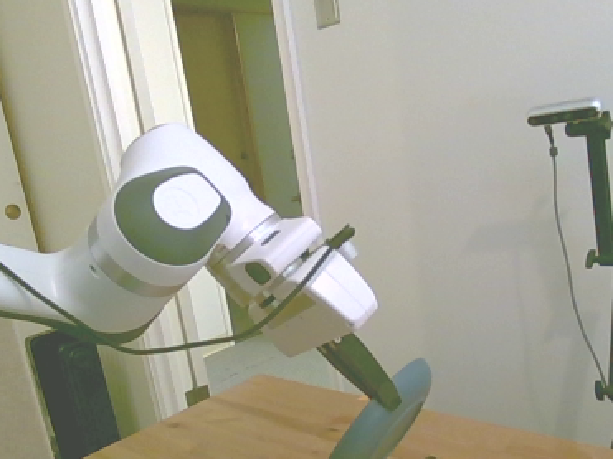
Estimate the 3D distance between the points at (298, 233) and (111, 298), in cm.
16.6
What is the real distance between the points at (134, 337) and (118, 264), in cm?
11.4
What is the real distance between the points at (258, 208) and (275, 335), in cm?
15.8
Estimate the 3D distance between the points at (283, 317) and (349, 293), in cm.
11.9
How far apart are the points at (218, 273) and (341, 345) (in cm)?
13.5
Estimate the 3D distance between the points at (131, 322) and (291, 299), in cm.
14.5
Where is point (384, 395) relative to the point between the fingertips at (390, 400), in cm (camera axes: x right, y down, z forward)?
-0.7, -0.7, -1.3
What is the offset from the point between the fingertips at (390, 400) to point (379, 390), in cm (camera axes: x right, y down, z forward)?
-1.2, -1.2, -1.6
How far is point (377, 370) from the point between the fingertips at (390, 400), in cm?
3.8
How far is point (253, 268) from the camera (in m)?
0.577
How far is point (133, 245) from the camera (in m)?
0.505
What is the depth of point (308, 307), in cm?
59.8
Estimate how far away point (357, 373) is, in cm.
64.8
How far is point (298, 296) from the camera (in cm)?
60.1
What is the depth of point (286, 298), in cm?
62.1
